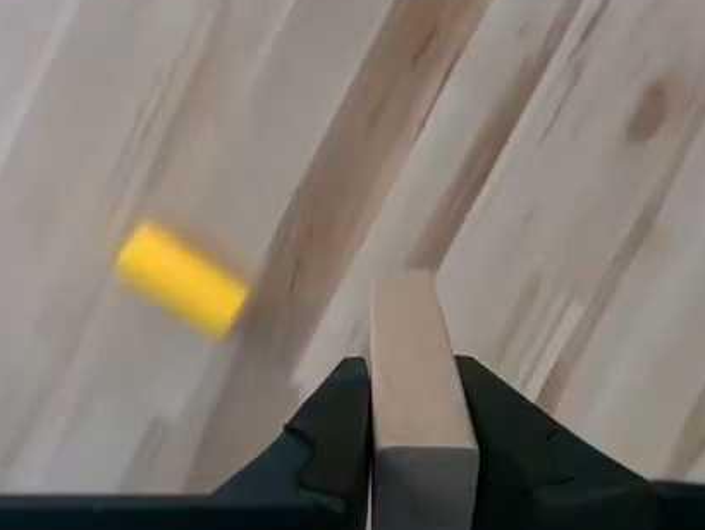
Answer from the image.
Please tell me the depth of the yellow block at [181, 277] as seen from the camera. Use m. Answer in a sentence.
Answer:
The range from the camera to the yellow block at [181, 277] is 0.267 metres.
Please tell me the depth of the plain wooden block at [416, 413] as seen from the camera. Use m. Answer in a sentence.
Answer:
The range from the camera to the plain wooden block at [416, 413] is 0.083 metres.
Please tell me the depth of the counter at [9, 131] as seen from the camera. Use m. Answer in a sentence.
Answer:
The range from the camera to the counter at [9, 131] is 0.273 metres.
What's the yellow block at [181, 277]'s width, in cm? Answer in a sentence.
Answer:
The span of the yellow block at [181, 277] from edge to edge is 3.2 centimetres.
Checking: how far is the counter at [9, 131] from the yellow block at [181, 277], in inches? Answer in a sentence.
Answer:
The distance separating the counter at [9, 131] and the yellow block at [181, 277] is roughly 4.5 inches.
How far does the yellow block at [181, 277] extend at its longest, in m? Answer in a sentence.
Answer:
The actual length of the yellow block at [181, 277] is close to 0.063 metres.
